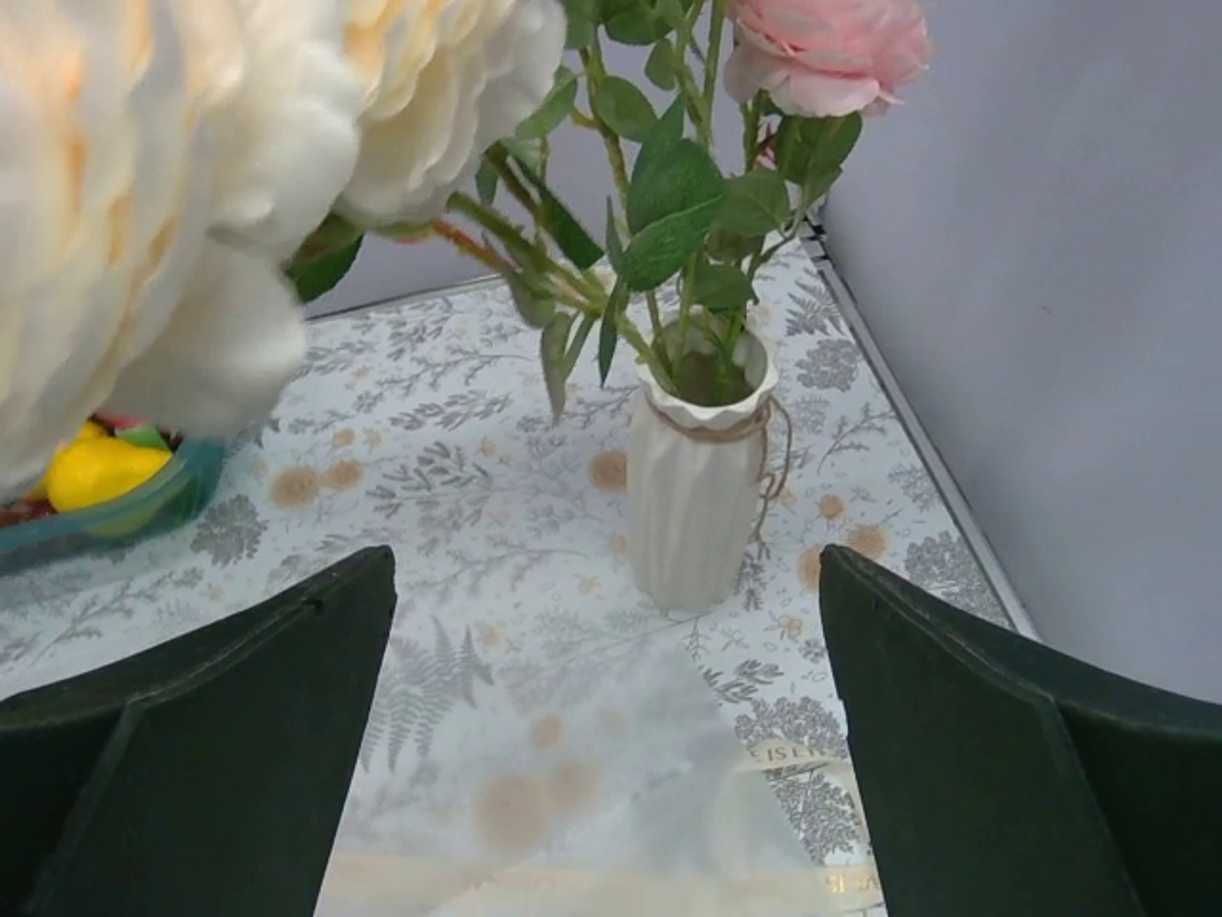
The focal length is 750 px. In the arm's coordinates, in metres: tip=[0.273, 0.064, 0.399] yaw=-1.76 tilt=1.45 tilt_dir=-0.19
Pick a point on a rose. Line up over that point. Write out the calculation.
Rose: at (829, 58)
Going straight down, the gripper lands at: (642, 827)
Gap right in the picture ≈ 0.081 m
Gap up in the picture ≈ 0.212 m
Picture right, in the arm's axes = (cos(yaw), sin(yaw)) = (cos(-1.76), sin(-1.76)) = (-0.188, -0.982)
Picture up, in the arm's axes = (-sin(yaw), cos(yaw)) = (0.982, -0.188)
Move = gap right * picture right + gap up * picture up = 0.081 * (-0.188, -0.982) + 0.212 * (0.982, -0.188) = (0.193, -0.119) m
Target = tip + move = (0.273, 0.064) + (0.193, -0.119) = (0.466, -0.055) m
Length of the move = sqrt(0.193^2 + (-0.119)^2) = 0.227 m
Lined up before the move (within 0.02 m)? 0.227 >= 0.02, so no
